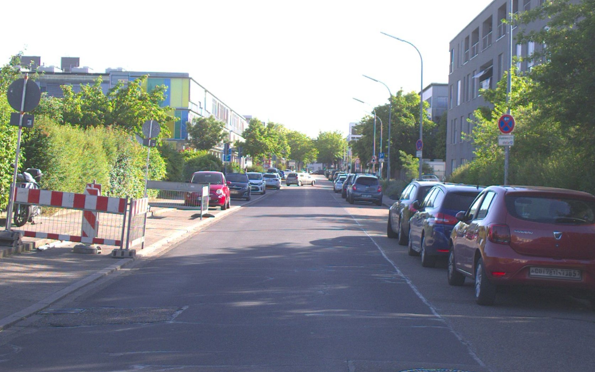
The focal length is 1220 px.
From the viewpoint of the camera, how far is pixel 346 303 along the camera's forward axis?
14.7 m

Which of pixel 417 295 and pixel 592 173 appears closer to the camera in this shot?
pixel 417 295

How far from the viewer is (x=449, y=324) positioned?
13.1 metres

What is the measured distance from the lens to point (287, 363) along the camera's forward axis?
10063 mm

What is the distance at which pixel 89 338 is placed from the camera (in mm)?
11801

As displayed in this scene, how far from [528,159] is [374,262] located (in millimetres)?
18235

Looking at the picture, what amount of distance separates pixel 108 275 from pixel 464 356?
28.7ft

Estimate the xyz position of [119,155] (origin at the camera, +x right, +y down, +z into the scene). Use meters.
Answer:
(-6.18, -1.03, 42.23)

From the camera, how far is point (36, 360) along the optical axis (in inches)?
408

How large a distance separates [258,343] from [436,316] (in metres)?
3.43

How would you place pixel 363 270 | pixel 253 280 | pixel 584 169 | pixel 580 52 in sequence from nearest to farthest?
pixel 253 280
pixel 363 270
pixel 580 52
pixel 584 169

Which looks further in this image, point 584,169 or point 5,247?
point 584,169

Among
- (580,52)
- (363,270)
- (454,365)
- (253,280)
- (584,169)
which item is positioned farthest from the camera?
(584,169)

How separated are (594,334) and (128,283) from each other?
701 centimetres

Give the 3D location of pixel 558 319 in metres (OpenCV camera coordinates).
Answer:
(3.10, 1.58, 14.54)

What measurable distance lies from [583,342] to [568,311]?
3.04 metres

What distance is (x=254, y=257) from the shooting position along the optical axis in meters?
22.7

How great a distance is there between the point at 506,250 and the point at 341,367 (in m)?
5.60

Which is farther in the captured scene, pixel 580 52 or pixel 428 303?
pixel 580 52

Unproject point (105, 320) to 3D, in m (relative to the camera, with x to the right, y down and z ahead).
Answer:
(-2.07, 1.45, 13.18)

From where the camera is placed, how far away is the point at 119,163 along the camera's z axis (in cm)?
4044

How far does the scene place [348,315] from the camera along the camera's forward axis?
13407 millimetres

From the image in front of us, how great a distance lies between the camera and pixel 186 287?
1678cm
